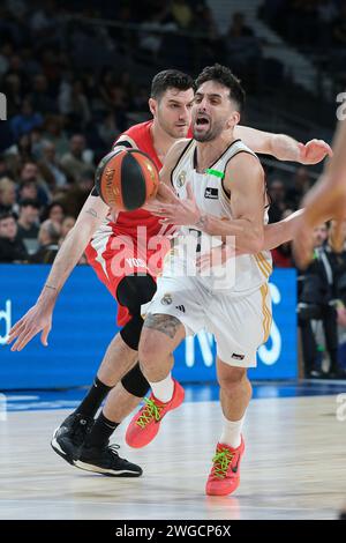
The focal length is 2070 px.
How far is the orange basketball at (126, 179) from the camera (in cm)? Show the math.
Edge pixels: (94, 179), (159, 179)
True size ≈ 29.6 cm
Size in the image = 159 - 94 = 65 px
Depth = focal length * true size / size in the image = 2070 * 29.6 / 65 = 942.6 cm
